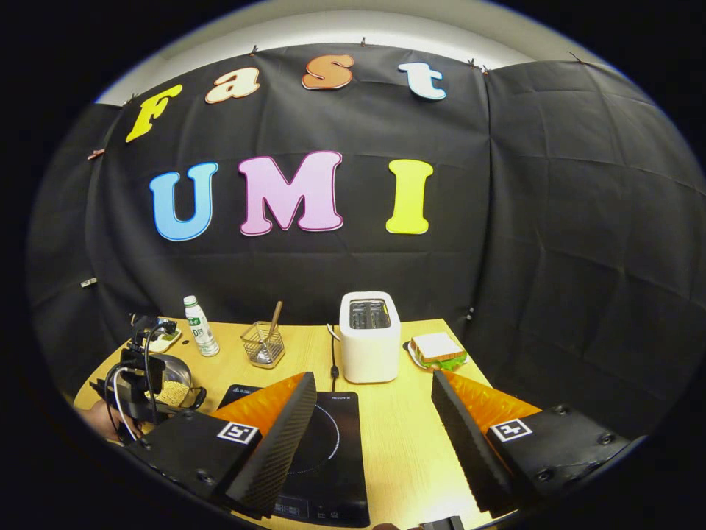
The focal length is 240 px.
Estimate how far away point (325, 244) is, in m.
0.819
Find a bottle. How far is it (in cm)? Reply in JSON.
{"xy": [200, 326], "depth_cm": 49.6}
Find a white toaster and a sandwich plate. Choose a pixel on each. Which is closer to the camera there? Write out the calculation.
White toaster: at (370, 324), depth ≈ 46.3 cm
Sandwich plate: at (406, 347), depth ≈ 61.5 cm
Comparison: 46.3 < 61.5
Closer to the camera: white toaster
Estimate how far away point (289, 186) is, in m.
0.734
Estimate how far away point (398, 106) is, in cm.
71.0
